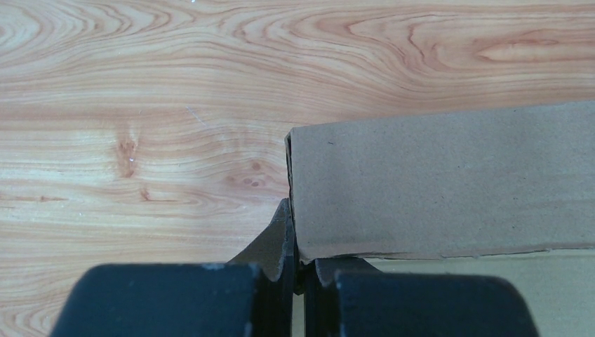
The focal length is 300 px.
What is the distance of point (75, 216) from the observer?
206 millimetres

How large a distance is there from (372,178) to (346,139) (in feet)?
0.05

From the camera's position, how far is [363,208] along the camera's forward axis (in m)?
0.09

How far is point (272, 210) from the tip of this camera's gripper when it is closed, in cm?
4.8

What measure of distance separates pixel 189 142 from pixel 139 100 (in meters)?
0.05

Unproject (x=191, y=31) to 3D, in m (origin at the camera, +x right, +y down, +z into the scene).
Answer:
(-0.078, -0.098, 0.210)

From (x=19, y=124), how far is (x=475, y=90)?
314 millimetres

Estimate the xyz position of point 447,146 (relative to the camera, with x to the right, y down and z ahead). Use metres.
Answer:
(0.046, -0.008, 0.096)

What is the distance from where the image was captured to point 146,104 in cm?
20.9

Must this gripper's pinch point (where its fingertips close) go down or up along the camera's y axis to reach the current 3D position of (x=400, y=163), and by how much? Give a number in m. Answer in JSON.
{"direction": "up", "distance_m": 0.020}

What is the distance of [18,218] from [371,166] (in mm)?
251

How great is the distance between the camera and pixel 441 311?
30 mm

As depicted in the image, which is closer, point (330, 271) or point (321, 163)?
point (330, 271)

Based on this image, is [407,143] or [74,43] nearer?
[407,143]

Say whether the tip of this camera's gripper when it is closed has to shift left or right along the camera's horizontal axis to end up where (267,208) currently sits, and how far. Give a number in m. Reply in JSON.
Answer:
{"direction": "left", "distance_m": 0.021}

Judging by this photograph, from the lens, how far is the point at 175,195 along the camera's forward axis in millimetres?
200

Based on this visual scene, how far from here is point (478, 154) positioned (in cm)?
9.4

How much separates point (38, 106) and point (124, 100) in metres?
0.07

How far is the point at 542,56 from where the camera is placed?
185 mm

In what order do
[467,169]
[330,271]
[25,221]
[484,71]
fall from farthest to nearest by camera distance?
[25,221], [484,71], [467,169], [330,271]

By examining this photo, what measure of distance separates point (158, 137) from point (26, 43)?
0.427ft

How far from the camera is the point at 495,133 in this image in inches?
3.76

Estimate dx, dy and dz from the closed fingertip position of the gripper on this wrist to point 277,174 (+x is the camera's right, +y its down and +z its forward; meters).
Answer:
(-0.015, -0.015, 0.045)

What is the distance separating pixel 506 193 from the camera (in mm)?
90

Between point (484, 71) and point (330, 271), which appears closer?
point (330, 271)

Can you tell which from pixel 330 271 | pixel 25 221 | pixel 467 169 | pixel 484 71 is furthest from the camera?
pixel 25 221

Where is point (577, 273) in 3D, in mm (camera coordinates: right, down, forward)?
(156, 58, 171)
